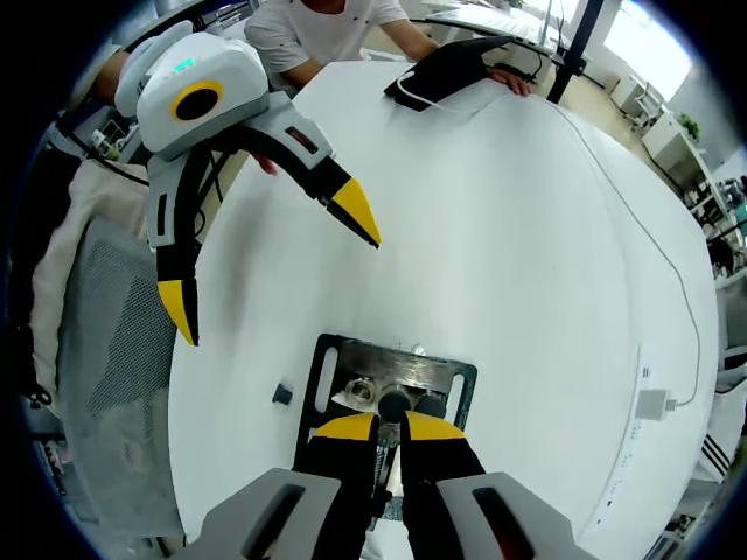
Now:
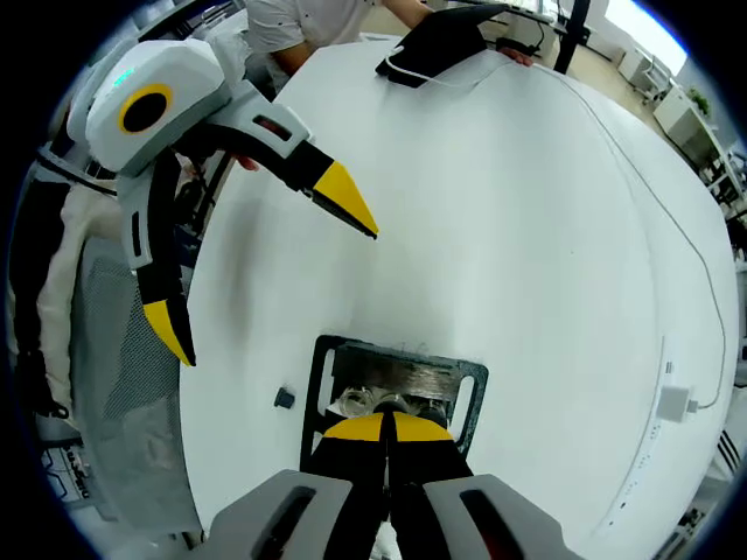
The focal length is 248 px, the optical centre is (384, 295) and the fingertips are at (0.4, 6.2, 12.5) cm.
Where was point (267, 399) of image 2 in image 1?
[265, 395]
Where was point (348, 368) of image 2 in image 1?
[355, 360]
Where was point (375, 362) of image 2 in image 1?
[379, 354]
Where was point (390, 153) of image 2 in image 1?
[394, 170]
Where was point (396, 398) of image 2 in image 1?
[397, 389]
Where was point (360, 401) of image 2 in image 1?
[361, 395]
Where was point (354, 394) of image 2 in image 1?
[361, 384]
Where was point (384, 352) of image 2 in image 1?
[386, 348]
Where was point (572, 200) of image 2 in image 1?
[555, 221]
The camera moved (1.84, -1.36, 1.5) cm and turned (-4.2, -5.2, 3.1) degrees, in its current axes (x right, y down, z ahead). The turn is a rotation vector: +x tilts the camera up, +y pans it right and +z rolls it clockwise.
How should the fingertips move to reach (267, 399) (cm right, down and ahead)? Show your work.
In image 1: (265, 395)
Lens distortion: significant, but it mostly cancels in the depth
With the camera's turn undone = (265, 395) rotated by (4.2, 5.2, -3.1) degrees = (299, 376)
Shift in x = 299 − 267 = 32 px
Pixels from centre = 299 − 384 = -85 px
Depth = (focal length × move right − pixels from centre × move ahead) ÷ shift = (248 × 1.84 − (-85) × 1.5) ÷ 32 = (456.32 − (-127.5)) ÷ 32 = 583.82 ÷ 32 = 18.2 cm
Right of the camera ≈ -10.0 cm
Down from the camera ≈ 8.9 cm
Offset = (right, down, depth) − fingertips = (-10.0, 8.9, 18.2) − (0.4, 6.2, 12.5) = (-10.4, 2.7, 5.7) cm
Would closing now pinch that exact spot? no
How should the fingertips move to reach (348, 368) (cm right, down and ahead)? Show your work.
In image 1: (355, 360)
Lens distortion: small
With the camera's turn undone = (355, 360) rotated by (4.2, 5.2, -3.1) degrees = (381, 341)
Shift in x = 381 − 348 = 33 px
Pixels from centre = 381 − 384 = -3 px
Depth = (focal length × move right − pixels from centre × move ahead) ÷ shift = (248 × 1.84 − (-3) × 1.5) ÷ 33 = (456.32 − (-4.5)) ÷ 33 = 460.82 ÷ 33 = 14.0 cm
Right of the camera = (x − centre x) × depth ÷ focal length = (348 − 384) × 14.0 ÷ 248 = -2.0 cm
Down from the camera = (y − centre y) × depth ÷ focal length = (368 − 295) × 14.0 ÷ 248 = 4.1 cm
Offset = (right, down, depth) − fingertips = (-2.0, 4.1, 14.0) − (0.4, 6.2, 12.5) = (-2.4, -2.1, 1.5) cm
Would closing now pinch that exact spot? no
